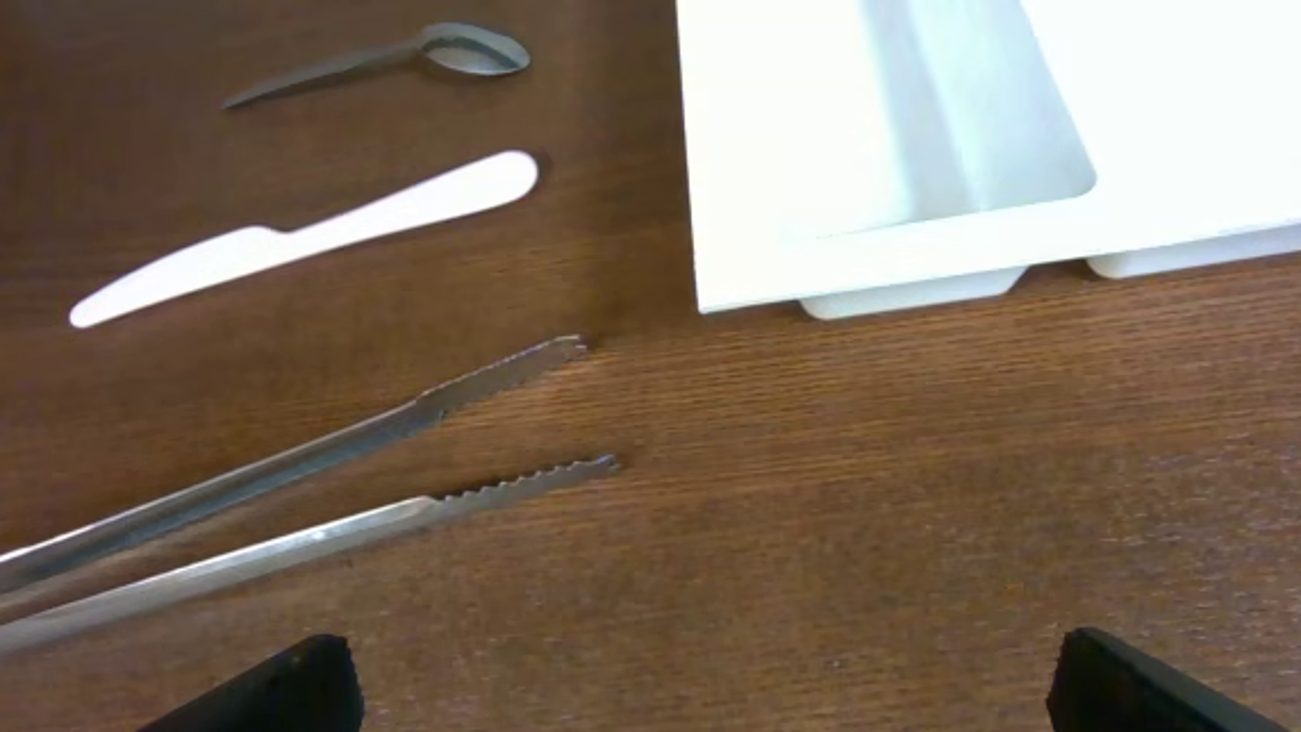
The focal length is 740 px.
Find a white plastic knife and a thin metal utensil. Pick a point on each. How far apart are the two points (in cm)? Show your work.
White plastic knife: pixel (483, 185), depth: about 25.6 cm
Thin metal utensil: pixel (417, 512), depth: about 20.3 cm
Gap in the image plane: about 10.6 cm
Depth gap = 25.6 - 20.3 = 5.3 cm
Total distance = sqrt(gap in the image plane^2 + depth gap^2) = sqrt(10.6^2 + 5.3^2) = 11.9 cm
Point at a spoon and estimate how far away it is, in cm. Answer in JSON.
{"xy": [471, 48], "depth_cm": 28.9}
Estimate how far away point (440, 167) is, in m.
0.268
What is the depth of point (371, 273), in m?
0.249
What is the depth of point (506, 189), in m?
0.254
